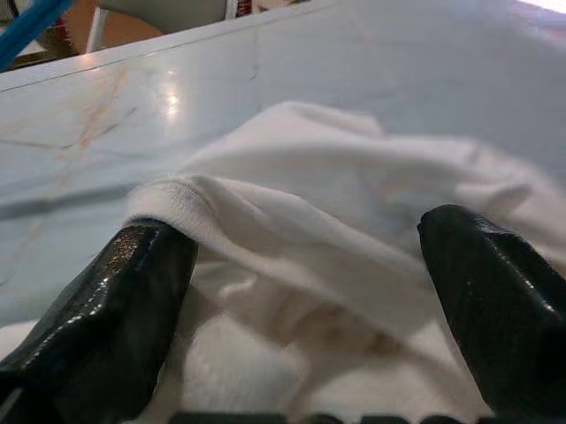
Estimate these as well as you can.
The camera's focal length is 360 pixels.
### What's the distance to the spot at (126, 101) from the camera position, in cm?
27.3 cm

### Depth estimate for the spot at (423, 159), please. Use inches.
4.0 in

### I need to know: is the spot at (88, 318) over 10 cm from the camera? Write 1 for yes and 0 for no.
0

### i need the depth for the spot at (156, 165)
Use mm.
216 mm

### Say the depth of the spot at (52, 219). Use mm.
182 mm

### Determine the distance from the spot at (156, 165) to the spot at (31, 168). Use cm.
7.2 cm

